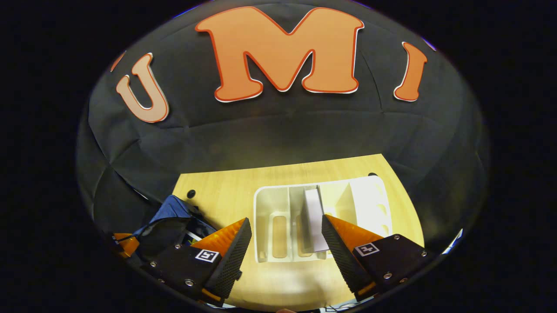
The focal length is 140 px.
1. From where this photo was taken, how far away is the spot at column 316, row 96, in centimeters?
I'd estimate 29.9 cm.
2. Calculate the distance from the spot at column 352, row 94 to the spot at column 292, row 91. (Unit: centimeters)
My estimate is 15.5 cm.
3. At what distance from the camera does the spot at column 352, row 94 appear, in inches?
The camera is 11.1 in from the spot at column 352, row 94.
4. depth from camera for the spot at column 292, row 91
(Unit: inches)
About 11.3 in from the camera.
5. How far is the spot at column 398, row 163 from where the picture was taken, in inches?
I'd say 22.1 in.
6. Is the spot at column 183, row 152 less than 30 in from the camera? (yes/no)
Yes
